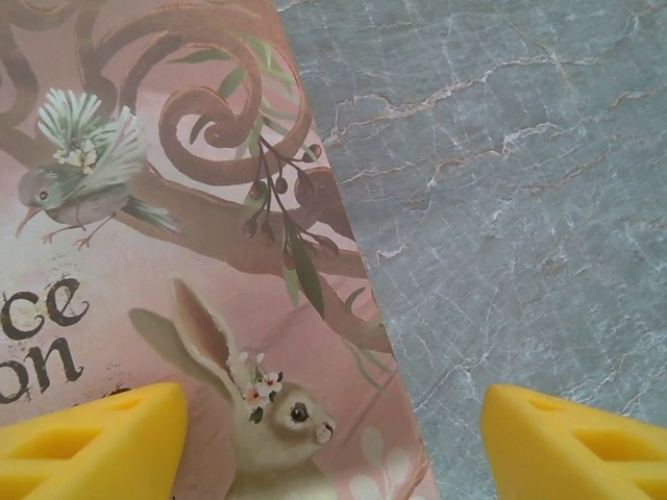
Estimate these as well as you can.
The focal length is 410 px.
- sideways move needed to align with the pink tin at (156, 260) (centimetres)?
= left 4.2
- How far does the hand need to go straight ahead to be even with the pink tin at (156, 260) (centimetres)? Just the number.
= 1.6
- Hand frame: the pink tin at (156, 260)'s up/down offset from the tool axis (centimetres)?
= up 2.8
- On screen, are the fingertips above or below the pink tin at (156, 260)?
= below
